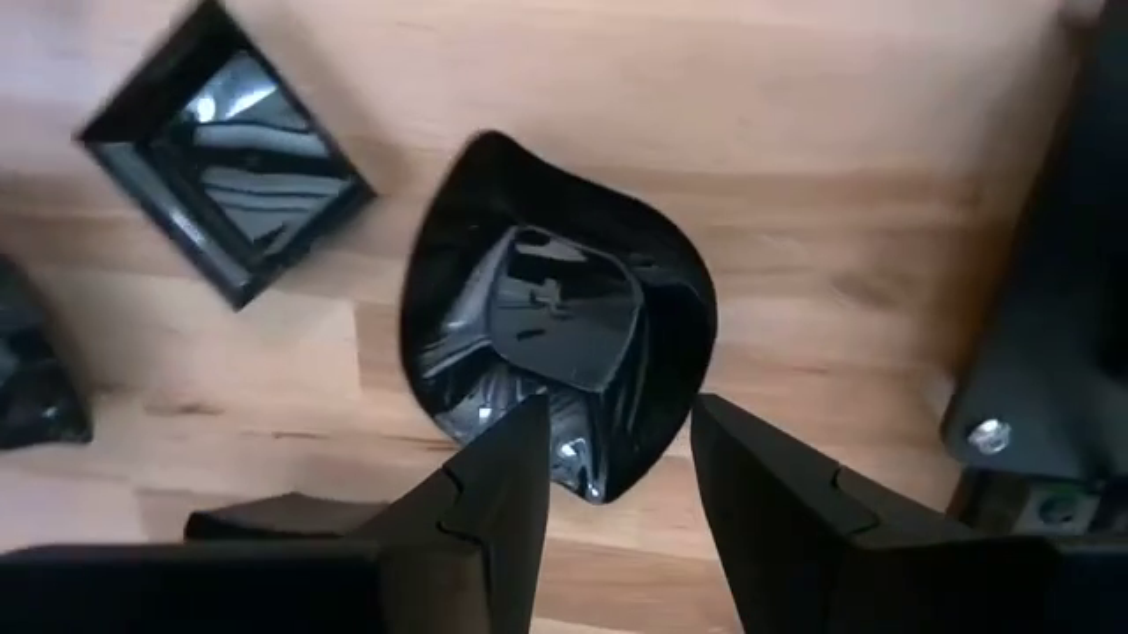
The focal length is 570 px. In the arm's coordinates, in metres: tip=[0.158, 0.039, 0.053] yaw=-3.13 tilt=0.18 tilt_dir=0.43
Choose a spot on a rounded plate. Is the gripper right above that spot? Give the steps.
Rounded plate: at (556, 326)
Spot straight below the gripper: (648, 282)
Error right in the picture: about -0.024 m
Error up in the picture: about -0.006 m
Picture right, in the arm's axes = (cos(yaw), sin(yaw)) = (cos(-3.13), sin(-3.13)) = (-1.000, -0.012)
Picture up, in the arm's axes = (-sin(yaw), cos(yaw)) = (0.012, -1.000)
Move = error right * picture right + error up * picture up = -0.024 * (-1.000, -0.012) + (-0.006) * (0.012, -1.000) = (0.024, 0.006) m
Target = tip + move = (0.158, 0.039) + (0.024, 0.006) = (0.182, 0.045) m
Distance to move = sqrt(0.024^2 + 0.006^2) = 0.025 m
Lined up (within 0.02 m)? 0.025 >= 0.02, so no
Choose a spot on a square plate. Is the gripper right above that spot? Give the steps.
Square plate: at (230, 150)
Spot straight below the gripper: (648, 282)
Error right in the picture: about -0.124 m
Error up in the picture: about 0.038 m
Picture right, in the arm's axes = (cos(yaw), sin(yaw)) = (cos(-3.13), sin(-3.13)) = (-1.000, -0.012)
Picture up, in the arm's axes = (-sin(yaw), cos(yaw)) = (0.012, -1.000)
Move = error right * picture right + error up * picture up = -0.124 * (-1.000, -0.012) + 0.038 * (0.012, -1.000) = (0.124, -0.037) m
Target = tip + move = (0.158, 0.039) + (0.124, -0.037) = (0.282, 0.002) m
Distance to move = sqrt(0.124^2 + (-0.037)^2) = 0.129 m
Lined up (within 0.02 m)? 0.129 >= 0.02, so no
